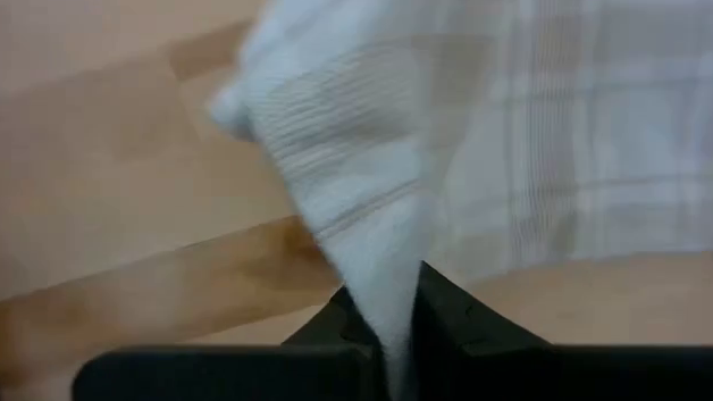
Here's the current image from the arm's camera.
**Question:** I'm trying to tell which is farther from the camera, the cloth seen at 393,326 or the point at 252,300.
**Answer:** The point at 252,300.

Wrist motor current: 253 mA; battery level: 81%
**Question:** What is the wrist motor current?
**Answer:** 253 mA

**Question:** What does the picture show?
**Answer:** A dark gripper is holding part of a pale cloth with a striped, checked pattern above a light wooden surface.

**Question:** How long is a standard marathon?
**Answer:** About 42.2 kilometres

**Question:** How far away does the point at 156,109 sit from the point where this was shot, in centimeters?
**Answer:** Approximately 17.3 cm.

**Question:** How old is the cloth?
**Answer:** Can't tell from the photo.

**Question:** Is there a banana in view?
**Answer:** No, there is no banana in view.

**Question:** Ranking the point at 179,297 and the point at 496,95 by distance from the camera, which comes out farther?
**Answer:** The point at 179,297.

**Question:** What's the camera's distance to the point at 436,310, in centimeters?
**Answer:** Approximately 7.0 cm.

